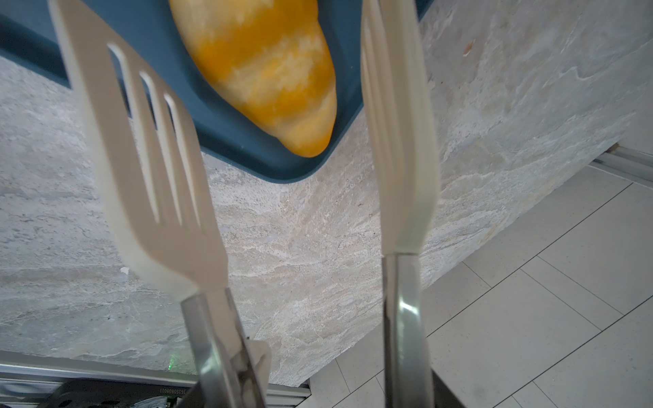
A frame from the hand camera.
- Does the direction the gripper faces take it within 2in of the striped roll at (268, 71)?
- Nope.
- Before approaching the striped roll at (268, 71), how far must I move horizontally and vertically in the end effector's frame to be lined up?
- 0.7in to the left, then 3.8in up.
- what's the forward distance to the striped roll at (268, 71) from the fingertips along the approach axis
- Around 2.1in.
